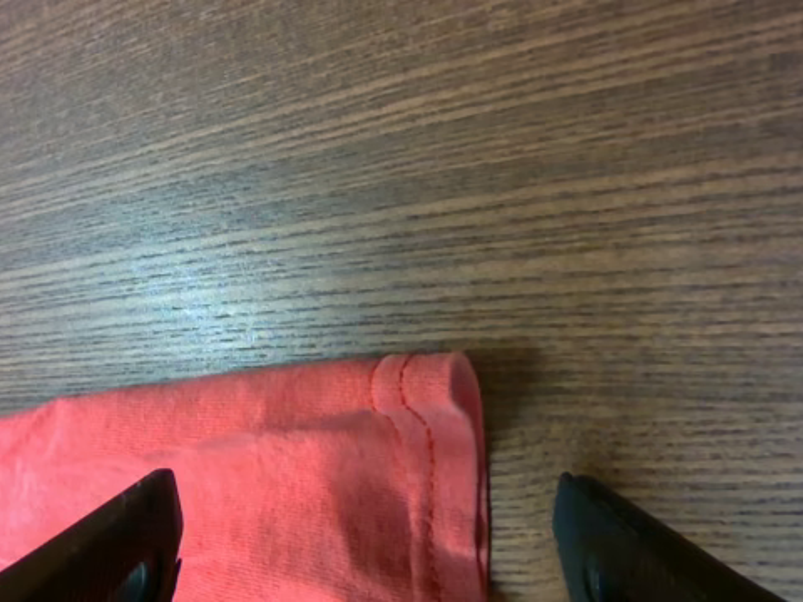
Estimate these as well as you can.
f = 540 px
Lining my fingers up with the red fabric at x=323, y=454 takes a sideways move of 0.012 metres left.
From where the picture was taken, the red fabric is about 0.115 metres away.
